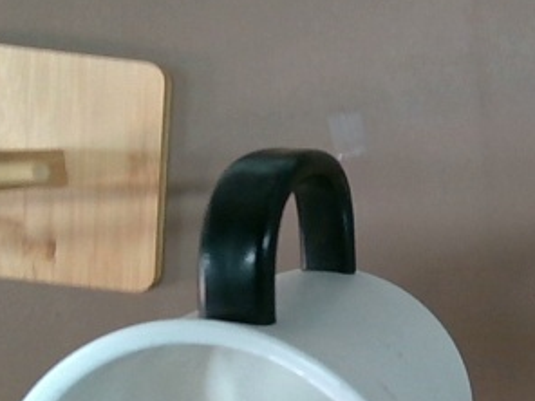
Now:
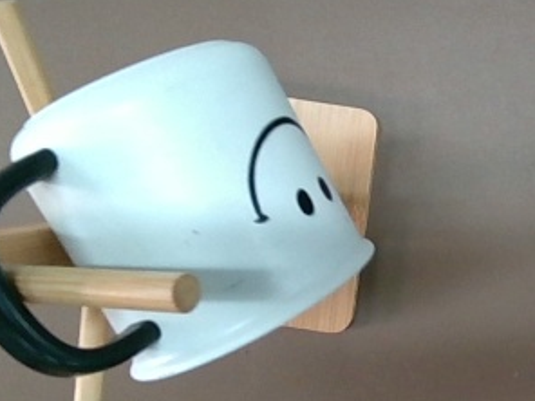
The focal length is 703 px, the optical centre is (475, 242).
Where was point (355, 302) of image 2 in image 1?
[158, 260]
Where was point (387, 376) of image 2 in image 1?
hidden
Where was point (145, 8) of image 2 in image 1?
out of view
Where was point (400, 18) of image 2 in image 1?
out of view
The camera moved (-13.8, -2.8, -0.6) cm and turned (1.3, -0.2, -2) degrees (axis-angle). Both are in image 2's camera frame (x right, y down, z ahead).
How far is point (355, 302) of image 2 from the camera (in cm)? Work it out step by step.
Match in image 1: (158, 260)
Lens distortion: small
With the camera's turn undone = (158, 260) rotated by (-1.3, 0.2, 2) degrees = (160, 265)
Disparity in x = 160 - 355 = -195 px
Pixels from centre = 160 - 475 = -315 px
Depth = (focal length * move right - pixels from centre * move ahead) / disparity = (703 * (-13.8) - (-315) * (-0.6)) / (-195) = (-9701.4 - 189) / (-195) = -9890.4 / (-195) = 50.7 cm
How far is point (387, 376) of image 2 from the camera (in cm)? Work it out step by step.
Match in image 1: hidden, so can't triangulate
Estimated depth: about 51.2 cm
